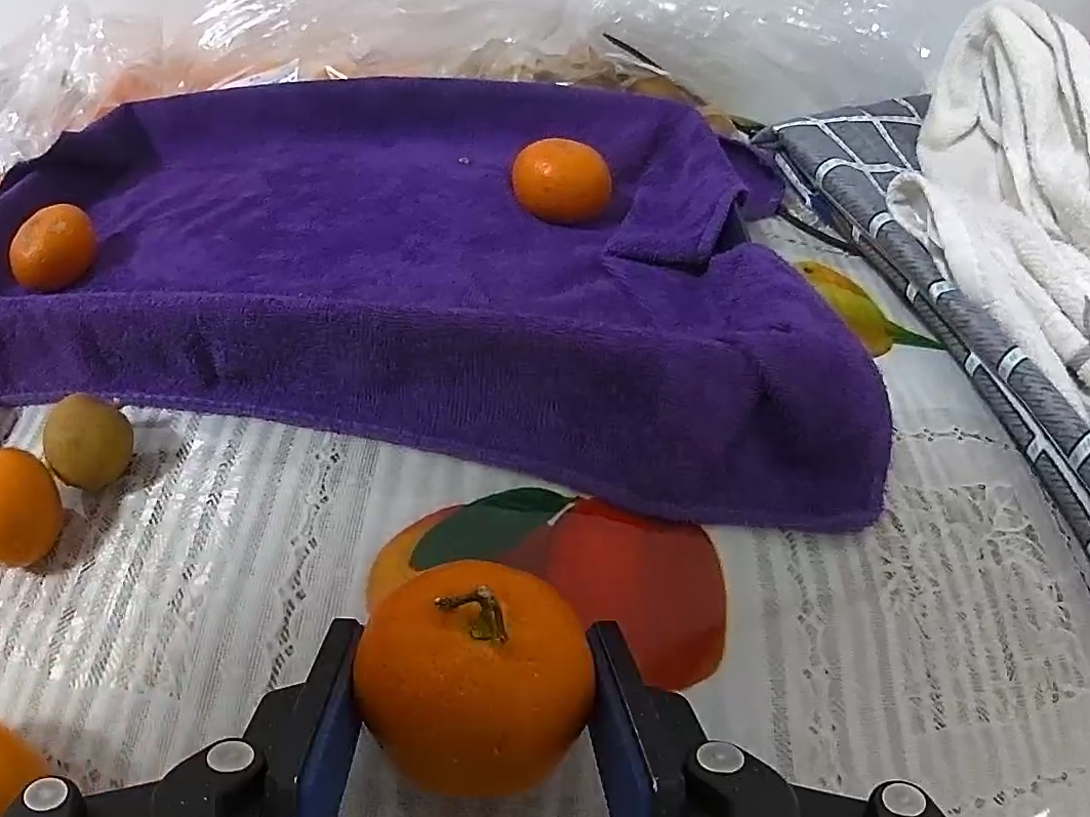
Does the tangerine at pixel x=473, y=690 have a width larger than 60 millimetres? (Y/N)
N

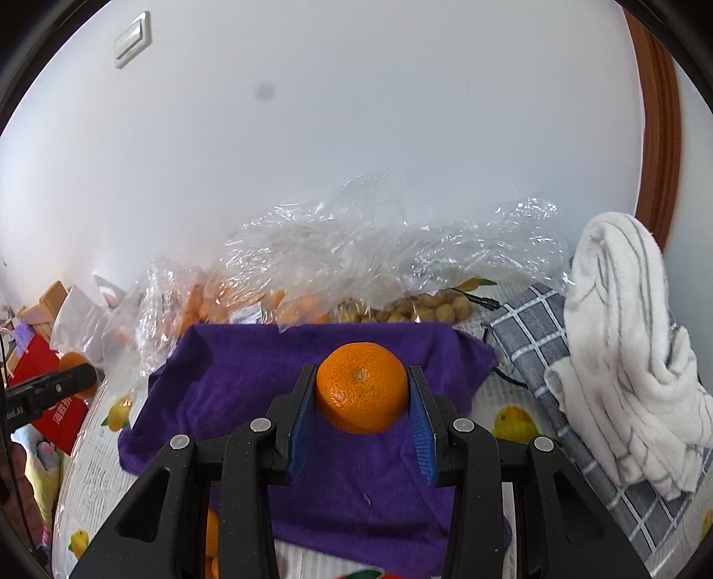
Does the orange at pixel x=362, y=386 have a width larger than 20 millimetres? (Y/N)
Y

